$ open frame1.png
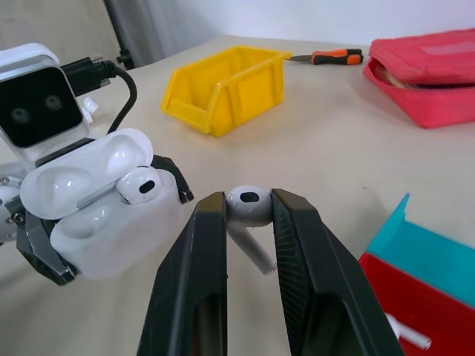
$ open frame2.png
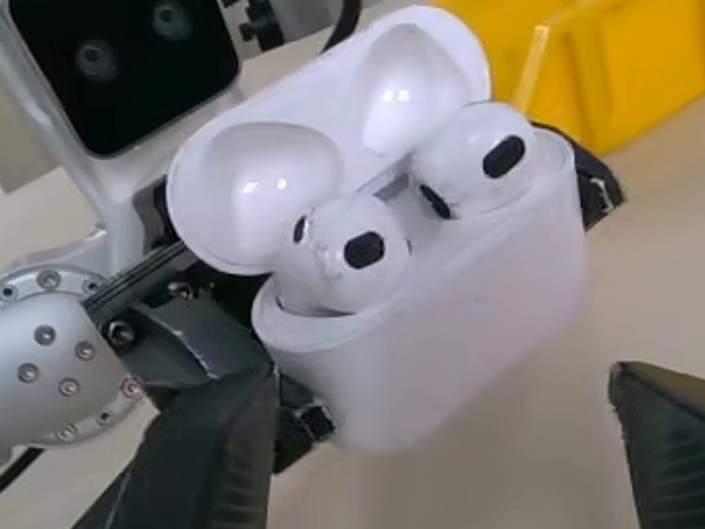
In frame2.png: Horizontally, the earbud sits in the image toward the right.
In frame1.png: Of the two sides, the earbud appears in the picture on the left.
